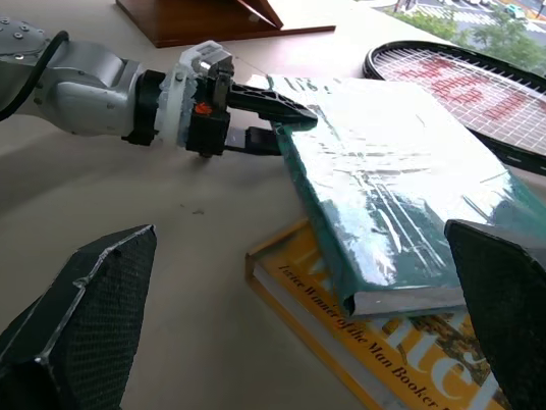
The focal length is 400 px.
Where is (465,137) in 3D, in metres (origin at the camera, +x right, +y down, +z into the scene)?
(0.173, -0.061, 0.363)

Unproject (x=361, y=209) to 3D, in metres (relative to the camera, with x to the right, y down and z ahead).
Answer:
(0.056, 0.003, 0.259)

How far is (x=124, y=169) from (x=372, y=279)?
0.731 feet

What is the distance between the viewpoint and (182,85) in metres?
0.29

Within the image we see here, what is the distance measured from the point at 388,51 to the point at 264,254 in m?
0.48

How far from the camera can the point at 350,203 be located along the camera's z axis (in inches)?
10.34

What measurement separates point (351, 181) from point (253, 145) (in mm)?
106

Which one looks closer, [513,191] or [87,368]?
[87,368]

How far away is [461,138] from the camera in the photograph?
361mm

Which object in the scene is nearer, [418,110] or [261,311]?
[261,311]

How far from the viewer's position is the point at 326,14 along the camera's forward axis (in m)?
0.72

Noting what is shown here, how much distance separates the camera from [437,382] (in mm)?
230

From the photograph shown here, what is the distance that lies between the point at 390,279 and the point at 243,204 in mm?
147

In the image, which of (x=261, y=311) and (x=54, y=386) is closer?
(x=54, y=386)

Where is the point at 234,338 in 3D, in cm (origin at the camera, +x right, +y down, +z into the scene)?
(-2.3, 7.9, 24.1)

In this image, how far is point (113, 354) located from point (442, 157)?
310mm

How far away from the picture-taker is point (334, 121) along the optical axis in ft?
1.15

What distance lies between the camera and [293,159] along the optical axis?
12.04 inches

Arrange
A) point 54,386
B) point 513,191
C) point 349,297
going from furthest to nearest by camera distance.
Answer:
point 513,191 → point 349,297 → point 54,386

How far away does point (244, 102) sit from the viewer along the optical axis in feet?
1.04

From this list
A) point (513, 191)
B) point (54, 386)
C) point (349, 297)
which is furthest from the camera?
point (513, 191)

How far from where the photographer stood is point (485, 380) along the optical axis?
0.767 ft

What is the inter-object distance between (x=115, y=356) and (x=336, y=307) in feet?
0.64
